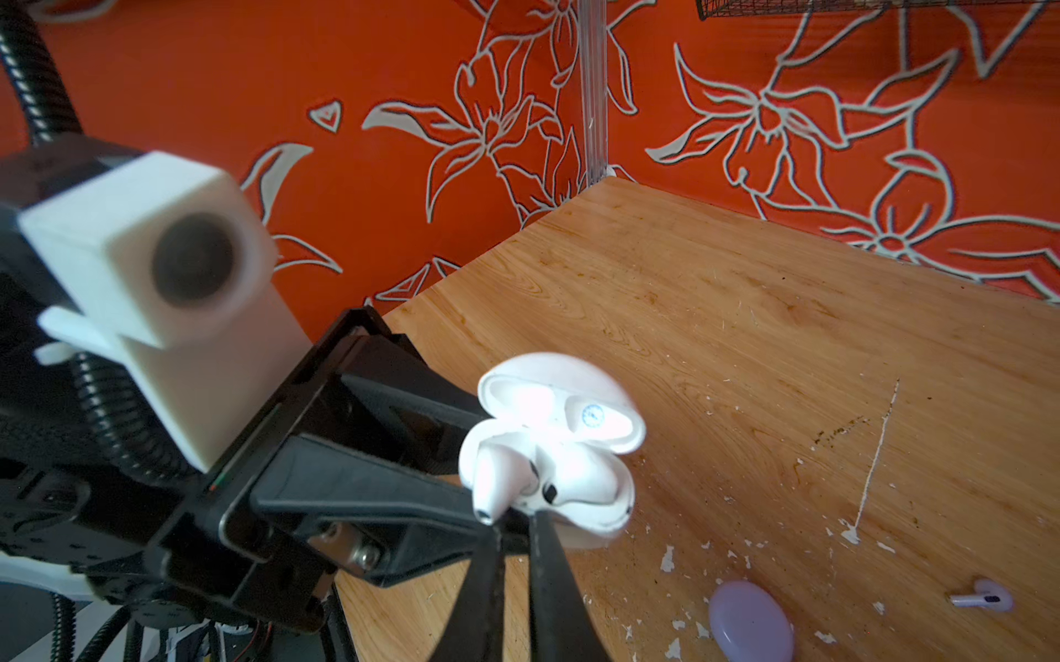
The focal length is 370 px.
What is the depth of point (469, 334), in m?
0.526
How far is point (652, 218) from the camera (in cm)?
64.8
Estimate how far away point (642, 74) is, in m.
0.654
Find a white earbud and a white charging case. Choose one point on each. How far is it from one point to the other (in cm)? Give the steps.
White earbud: pixel (505, 476), depth ≈ 9.3 cm
White charging case: pixel (554, 401), depth ≈ 10.3 cm
Offset across the image ≈ 2.1 cm
Depth offset = 10.3 − 9.3 = 1.0 cm
Total distance = √(offset across the image² + depth offset²) = √(2.1² + 1.0²) = 2.3 cm
